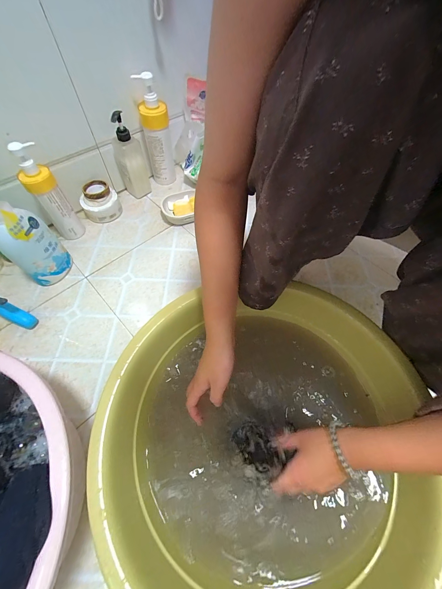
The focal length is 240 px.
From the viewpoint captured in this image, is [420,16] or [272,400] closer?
[420,16]

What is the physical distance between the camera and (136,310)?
57.9 cm

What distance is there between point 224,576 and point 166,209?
784 millimetres

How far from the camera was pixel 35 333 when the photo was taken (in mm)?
542

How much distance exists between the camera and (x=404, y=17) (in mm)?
130

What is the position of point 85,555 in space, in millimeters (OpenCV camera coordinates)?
(-207, 397, 366)

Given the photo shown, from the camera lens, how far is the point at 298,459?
342 mm

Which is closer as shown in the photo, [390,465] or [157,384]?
[390,465]

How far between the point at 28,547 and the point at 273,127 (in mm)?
465

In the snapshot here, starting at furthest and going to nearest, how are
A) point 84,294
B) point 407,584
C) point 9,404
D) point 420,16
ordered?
point 84,294 → point 9,404 → point 407,584 → point 420,16

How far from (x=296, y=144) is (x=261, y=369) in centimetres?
34.9

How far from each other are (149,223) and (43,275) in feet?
1.028

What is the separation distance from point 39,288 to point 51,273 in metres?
0.063

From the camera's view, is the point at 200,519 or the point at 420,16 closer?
the point at 420,16

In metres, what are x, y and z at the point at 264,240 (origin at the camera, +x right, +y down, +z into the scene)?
(0.047, -0.058, 0.259)

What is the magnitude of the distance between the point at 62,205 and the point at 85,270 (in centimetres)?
16.8

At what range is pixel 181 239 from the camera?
27.54 inches

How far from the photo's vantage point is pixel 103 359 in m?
0.515

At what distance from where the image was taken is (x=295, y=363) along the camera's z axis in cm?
43.2

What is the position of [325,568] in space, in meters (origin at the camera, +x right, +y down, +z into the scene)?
(0.132, 0.347, 0.305)

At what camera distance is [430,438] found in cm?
25.8

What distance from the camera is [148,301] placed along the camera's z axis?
0.592 m

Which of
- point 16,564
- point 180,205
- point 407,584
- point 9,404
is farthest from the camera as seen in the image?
point 180,205
